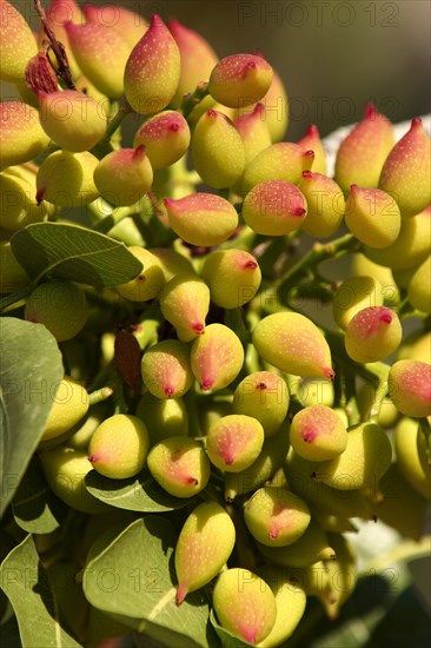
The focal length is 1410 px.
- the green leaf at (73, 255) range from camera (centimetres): 29.5
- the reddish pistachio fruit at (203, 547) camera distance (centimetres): 29.0
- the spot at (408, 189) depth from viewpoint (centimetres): 31.8
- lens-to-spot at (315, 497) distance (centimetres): 30.8
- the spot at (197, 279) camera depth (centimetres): 30.1
